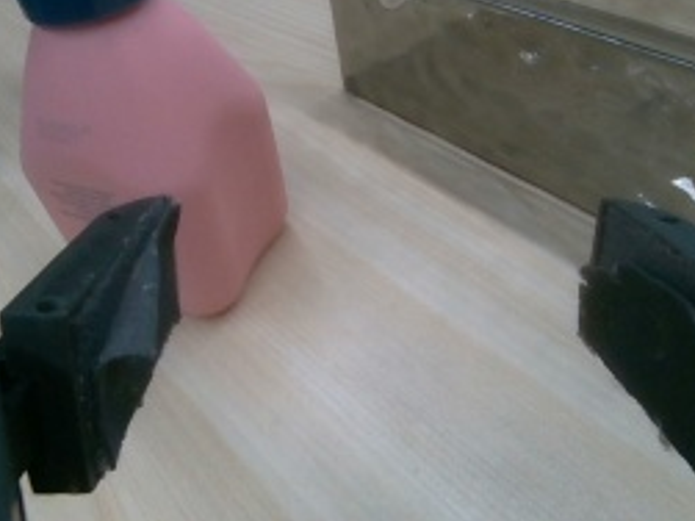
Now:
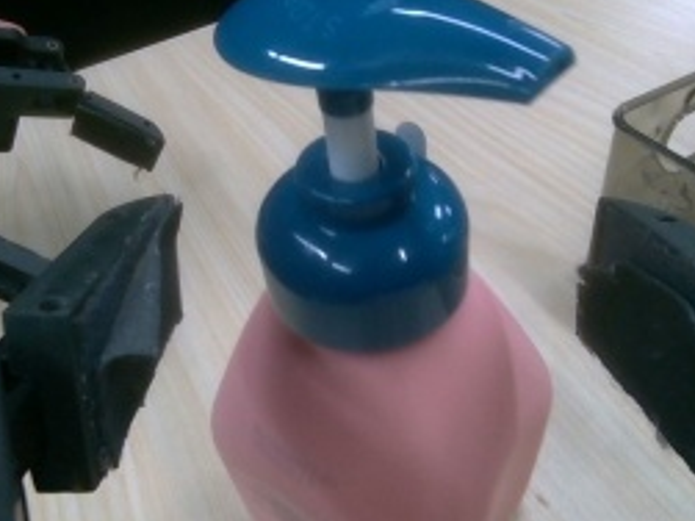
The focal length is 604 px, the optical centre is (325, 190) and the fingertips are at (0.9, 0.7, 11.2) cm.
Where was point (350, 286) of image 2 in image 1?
out of view
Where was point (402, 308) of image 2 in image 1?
out of view
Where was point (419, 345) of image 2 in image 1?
[126, 22]
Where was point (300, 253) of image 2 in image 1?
out of view
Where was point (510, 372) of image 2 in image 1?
[209, 61]
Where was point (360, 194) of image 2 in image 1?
out of view
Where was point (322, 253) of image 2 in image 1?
out of view
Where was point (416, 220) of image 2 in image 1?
out of view
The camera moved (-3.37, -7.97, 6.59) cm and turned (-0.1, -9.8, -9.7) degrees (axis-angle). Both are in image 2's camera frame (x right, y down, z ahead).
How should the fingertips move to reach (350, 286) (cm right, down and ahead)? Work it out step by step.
In image 1: out of view, so can't triangulate
Depth by eye ≈ 9.6 cm
Right of the camera = (x - centre x) · depth / focal length = (350 - 325) · 9.6 / 604 = 0.4 cm
Down from the camera = (y - centre y) · depth / focal length = (286 - 190) · 9.6 / 604 = 1.5 cm
From the fingertips = (right, down, depth) - fingertips = (0.4, 1.5, 9.6) - (0.9, 0.7, 11.2) = (-0.5, 0.8, -1.6) cm
Is that point where the fingertips would close? yes
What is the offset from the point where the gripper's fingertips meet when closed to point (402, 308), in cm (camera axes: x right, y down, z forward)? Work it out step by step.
In image 1: out of view, so can't triangulate
Depth by eye ≈ 9.8 cm
Right of the camera = (x - centre x) · depth / focal length = (402 - 325) · 9.8 / 604 = 1.2 cm
Down from the camera = (y - centre y) · depth / focal length = (308 - 190) · 9.8 / 604 = 1.9 cm
From the fingertips = (right, down, depth) - fingertips = (1.2, 1.9, 9.8) - (0.9, 0.7, 11.2) = (0.3, 1.2, -1.4) cm
Is that point where the fingertips would close? yes
